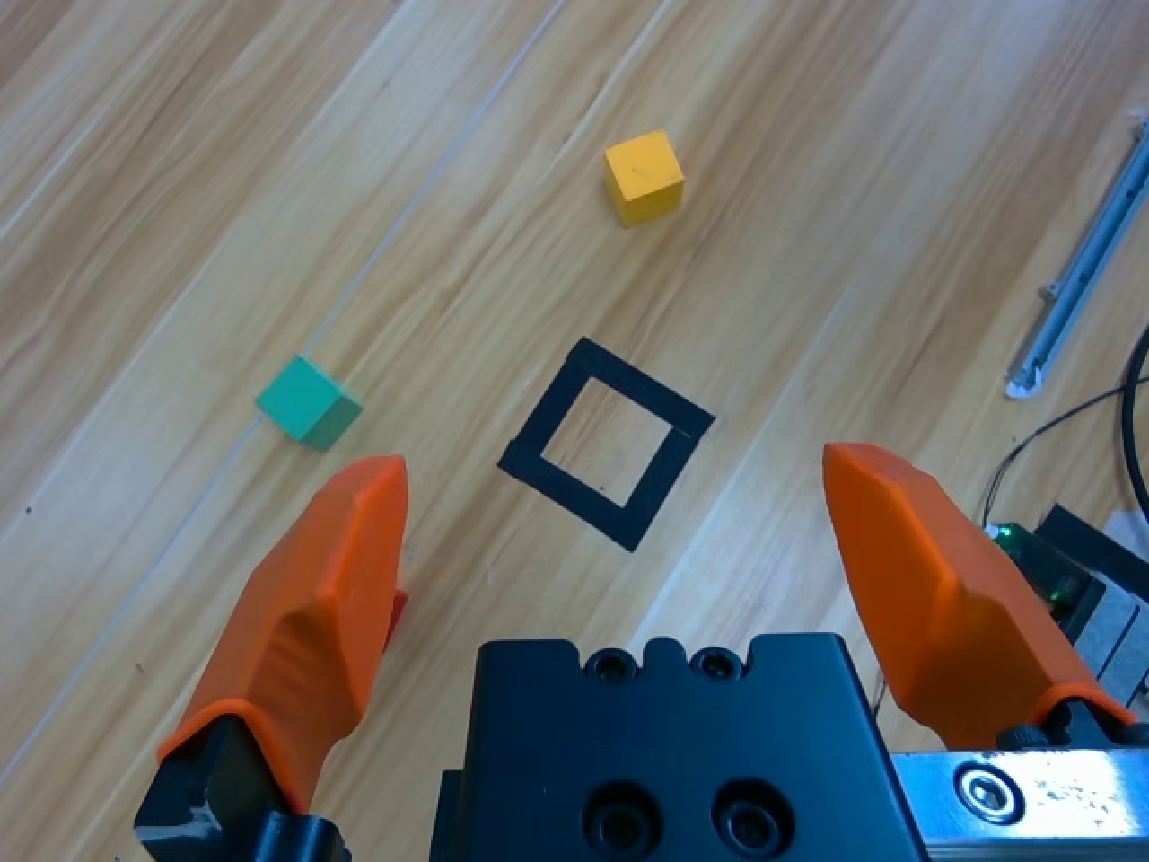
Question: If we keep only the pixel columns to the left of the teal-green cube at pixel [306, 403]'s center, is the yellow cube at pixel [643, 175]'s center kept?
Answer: no

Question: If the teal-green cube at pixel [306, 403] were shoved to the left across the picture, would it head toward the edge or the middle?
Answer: the edge

